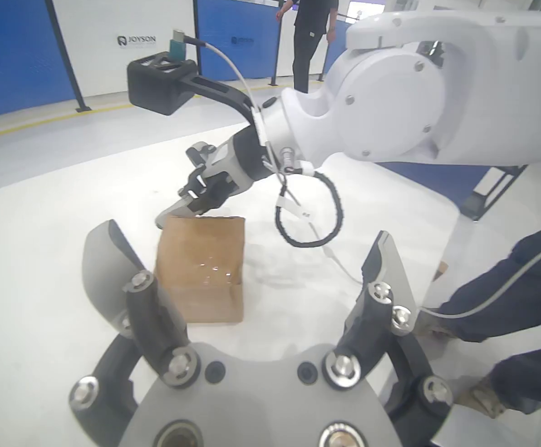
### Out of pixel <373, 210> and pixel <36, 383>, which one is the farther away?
Pixel <373, 210> lies farther out.

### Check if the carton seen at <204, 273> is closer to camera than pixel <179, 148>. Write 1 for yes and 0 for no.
1

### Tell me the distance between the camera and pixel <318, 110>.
0.177 m, roughly.

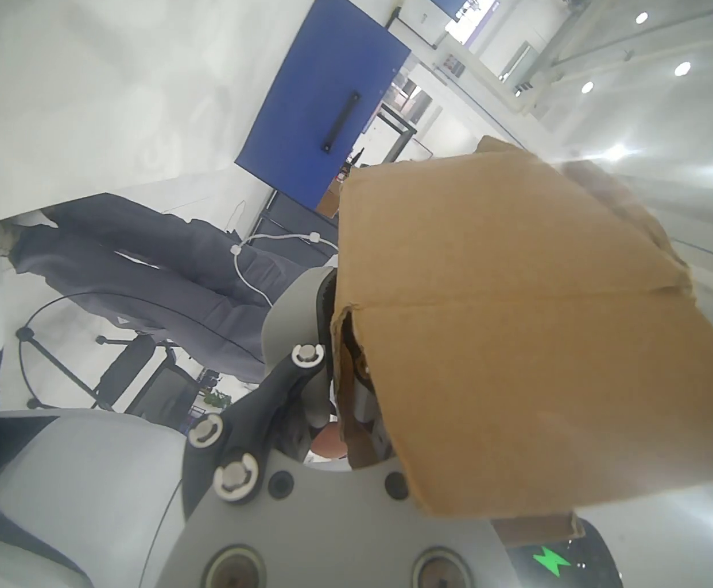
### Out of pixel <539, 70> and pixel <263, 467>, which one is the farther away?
Pixel <539, 70> lies farther out.

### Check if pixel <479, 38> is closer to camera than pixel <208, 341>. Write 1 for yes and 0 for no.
0

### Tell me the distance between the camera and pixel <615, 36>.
3.850 m, roughly.

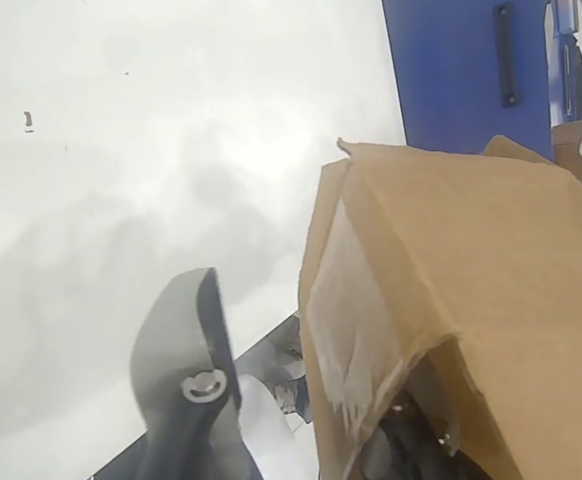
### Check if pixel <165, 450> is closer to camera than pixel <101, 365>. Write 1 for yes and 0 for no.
1

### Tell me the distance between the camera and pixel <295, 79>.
0.432 m, roughly.

